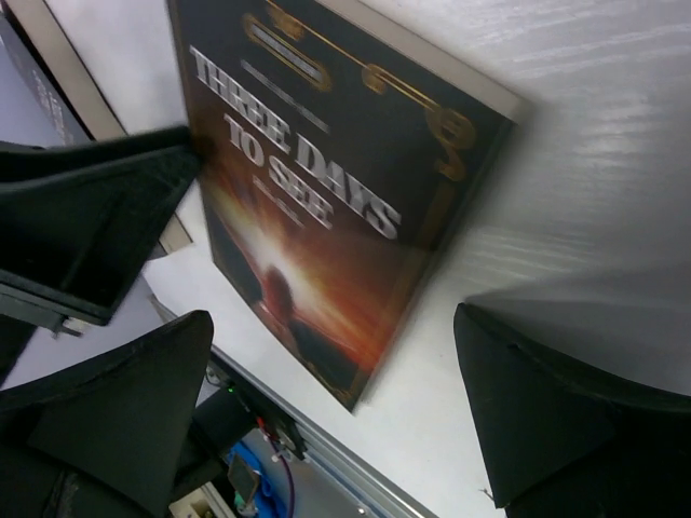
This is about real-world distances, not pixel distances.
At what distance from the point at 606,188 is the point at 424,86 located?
48 mm

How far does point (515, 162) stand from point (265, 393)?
0.385m

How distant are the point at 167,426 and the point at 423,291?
0.091 meters

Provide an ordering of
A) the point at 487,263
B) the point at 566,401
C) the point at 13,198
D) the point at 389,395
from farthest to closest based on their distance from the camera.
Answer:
the point at 389,395
the point at 13,198
the point at 487,263
the point at 566,401

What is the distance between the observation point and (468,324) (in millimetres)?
132

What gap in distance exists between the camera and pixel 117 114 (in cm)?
30.0

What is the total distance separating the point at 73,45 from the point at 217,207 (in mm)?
165

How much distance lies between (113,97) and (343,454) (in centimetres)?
31.1

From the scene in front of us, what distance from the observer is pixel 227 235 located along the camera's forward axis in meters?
0.260

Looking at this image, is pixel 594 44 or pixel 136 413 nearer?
pixel 594 44

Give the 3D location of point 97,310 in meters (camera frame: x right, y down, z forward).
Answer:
(-0.111, 0.022, 0.189)

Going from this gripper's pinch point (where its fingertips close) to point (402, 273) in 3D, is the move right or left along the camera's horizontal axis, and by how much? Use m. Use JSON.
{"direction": "right", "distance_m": 0.025}

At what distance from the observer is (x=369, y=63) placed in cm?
11.3

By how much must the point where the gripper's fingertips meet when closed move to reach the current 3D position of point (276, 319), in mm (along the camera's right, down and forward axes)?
(-41, 19, 131)

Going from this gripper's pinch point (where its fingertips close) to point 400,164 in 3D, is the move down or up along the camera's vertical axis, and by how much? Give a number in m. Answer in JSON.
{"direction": "up", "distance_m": 0.048}

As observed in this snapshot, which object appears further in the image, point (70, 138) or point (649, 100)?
point (70, 138)

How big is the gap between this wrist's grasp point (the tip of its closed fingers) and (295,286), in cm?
8.1

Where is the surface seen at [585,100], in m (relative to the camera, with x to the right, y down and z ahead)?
(0.046, -0.031, 0.082)

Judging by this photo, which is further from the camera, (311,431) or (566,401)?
(311,431)

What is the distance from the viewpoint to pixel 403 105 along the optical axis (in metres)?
0.112

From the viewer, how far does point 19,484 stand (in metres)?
0.064

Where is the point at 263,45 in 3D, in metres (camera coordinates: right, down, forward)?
(-0.028, -0.071, 0.140)

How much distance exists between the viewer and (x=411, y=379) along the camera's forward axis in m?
0.193

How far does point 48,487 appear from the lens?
2.74 inches

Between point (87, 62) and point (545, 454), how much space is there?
342 mm

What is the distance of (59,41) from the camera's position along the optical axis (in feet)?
0.955

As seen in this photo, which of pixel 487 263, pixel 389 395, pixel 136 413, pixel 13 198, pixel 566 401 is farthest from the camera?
pixel 389 395
